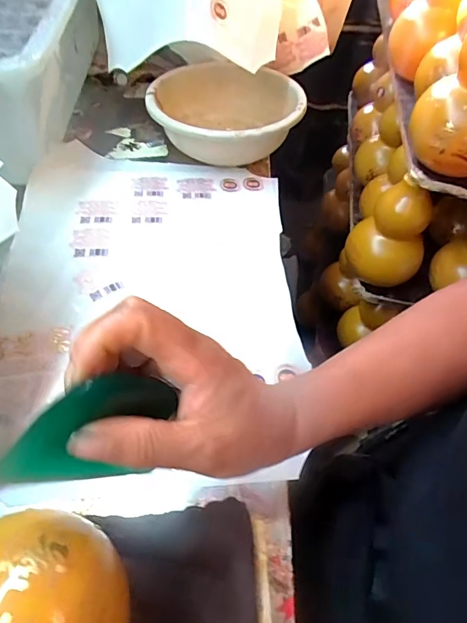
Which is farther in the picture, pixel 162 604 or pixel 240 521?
pixel 240 521

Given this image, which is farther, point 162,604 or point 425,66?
point 425,66

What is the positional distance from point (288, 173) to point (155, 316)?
4.392 ft

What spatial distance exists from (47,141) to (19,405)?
290mm

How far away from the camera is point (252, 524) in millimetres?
260

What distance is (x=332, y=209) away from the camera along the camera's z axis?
0.939 m

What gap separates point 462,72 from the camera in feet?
1.376

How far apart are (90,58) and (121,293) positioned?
0.482 metres

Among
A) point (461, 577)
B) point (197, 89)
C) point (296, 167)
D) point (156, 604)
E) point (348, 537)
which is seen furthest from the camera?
point (296, 167)

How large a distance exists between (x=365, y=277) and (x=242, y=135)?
244 mm

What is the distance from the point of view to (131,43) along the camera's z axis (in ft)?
1.876

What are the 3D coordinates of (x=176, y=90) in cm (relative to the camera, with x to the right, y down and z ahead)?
(-7.4, -28.7, 59.2)

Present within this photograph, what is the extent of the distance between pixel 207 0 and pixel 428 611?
60.4 cm

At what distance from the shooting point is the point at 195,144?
1.708 ft

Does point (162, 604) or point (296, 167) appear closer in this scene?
point (162, 604)

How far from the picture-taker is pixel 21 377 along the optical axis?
37.4cm

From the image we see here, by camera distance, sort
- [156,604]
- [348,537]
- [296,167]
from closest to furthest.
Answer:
[156,604], [348,537], [296,167]

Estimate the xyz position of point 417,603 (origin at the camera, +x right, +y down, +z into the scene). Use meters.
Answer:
(0.102, 0.162, 0.227)

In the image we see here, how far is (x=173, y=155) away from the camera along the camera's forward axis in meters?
0.573

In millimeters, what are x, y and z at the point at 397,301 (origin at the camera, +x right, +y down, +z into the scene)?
(226, -12, 594)

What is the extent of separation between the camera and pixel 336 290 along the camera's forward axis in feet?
2.601

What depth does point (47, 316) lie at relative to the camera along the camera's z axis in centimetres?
41.0

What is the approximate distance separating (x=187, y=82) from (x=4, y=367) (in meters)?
0.433
